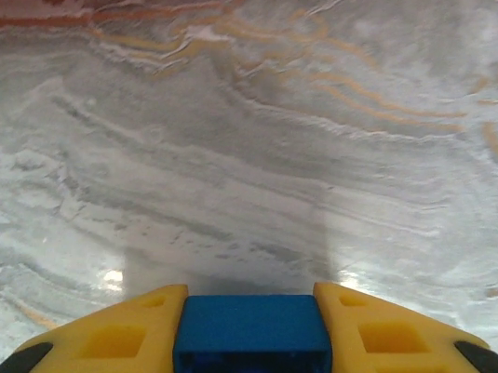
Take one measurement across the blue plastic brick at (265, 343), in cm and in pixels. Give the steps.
Real span ≈ 3.1 cm
Edge pixels: (175, 343), (329, 343)
Span in pixels = 329 - 175 = 154 px
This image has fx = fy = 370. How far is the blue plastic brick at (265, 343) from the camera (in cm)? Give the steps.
Depth = focal length × real span / span in pixels = 370 × 3.1 / 154 = 7.4 cm
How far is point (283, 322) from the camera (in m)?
0.079
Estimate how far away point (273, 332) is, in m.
0.076
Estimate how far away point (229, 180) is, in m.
0.095
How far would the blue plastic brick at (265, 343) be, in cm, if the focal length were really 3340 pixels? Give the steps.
Depth = focal length × real span / span in pixels = 3340 × 3.1 / 154 = 67.2 cm
